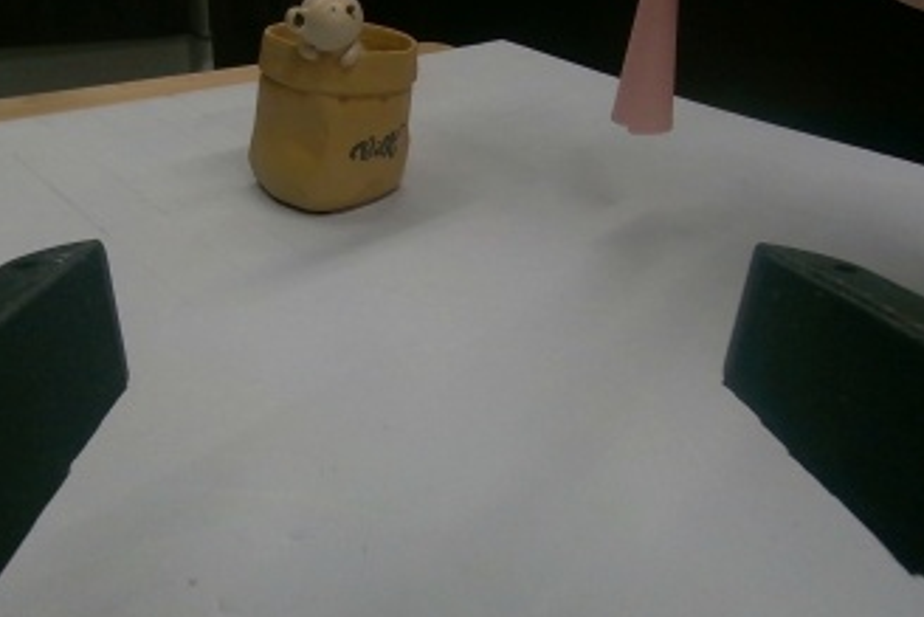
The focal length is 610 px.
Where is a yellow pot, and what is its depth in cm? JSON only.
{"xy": [331, 145], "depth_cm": 28.9}
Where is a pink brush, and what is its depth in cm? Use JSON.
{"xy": [649, 66], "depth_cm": 29.0}
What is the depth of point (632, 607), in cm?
15.6
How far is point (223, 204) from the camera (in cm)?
30.8
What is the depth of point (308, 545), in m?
0.160
